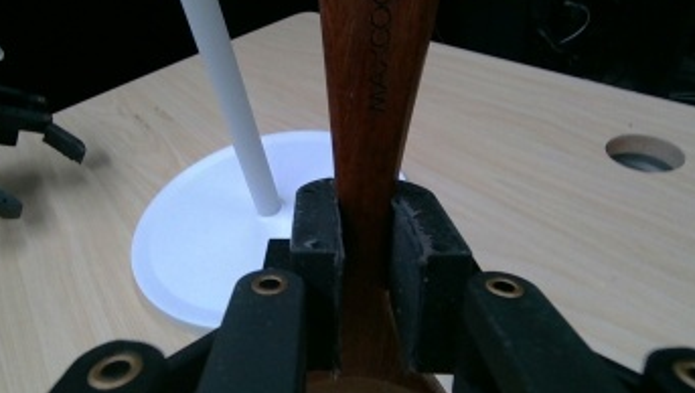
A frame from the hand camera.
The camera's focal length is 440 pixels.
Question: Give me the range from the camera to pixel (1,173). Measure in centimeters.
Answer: Close to 44.1 centimeters.

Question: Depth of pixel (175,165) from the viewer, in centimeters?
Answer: Depth: 40.2 centimeters.

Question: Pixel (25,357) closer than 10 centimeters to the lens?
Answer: No.

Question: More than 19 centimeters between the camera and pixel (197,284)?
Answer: Yes.

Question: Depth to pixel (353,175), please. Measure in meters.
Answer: I'd say 0.087 meters.

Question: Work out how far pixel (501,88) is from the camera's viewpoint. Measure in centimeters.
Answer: It's about 42.4 centimeters away.

